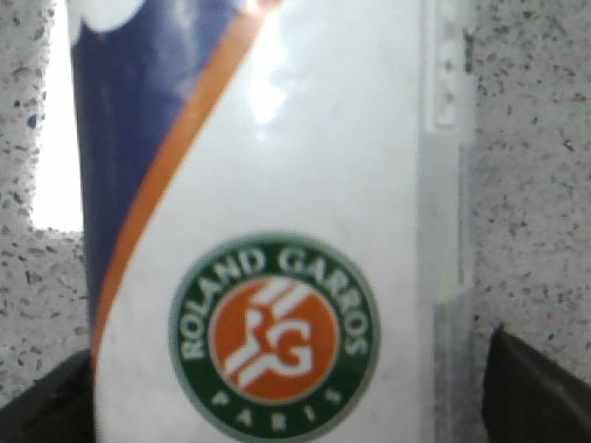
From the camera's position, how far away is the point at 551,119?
0.165m

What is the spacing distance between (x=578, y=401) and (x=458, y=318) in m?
0.021

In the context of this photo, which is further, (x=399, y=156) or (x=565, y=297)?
(x=565, y=297)

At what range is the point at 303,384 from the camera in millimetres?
78

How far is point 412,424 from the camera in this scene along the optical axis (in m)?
0.082

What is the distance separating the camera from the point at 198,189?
0.249ft

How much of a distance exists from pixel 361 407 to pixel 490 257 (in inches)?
3.88

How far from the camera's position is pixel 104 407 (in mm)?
86

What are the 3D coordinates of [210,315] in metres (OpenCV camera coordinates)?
(-0.012, 0.013, 0.078)

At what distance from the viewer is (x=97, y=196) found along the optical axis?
82mm

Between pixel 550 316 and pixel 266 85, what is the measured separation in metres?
0.132

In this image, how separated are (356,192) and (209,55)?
26 mm

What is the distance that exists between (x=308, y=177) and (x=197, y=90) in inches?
0.72

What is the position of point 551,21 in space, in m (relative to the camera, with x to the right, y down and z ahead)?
(0.071, -0.055, 0.162)

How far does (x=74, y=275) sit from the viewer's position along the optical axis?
14.5cm

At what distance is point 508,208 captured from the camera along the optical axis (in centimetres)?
16.5

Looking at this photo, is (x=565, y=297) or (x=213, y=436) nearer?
(x=213, y=436)

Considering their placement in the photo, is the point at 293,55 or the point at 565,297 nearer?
the point at 293,55

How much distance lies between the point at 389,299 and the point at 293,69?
0.033 metres

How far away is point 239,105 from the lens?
0.243 feet

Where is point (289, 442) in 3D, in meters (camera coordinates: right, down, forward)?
(-0.001, 0.030, 0.079)
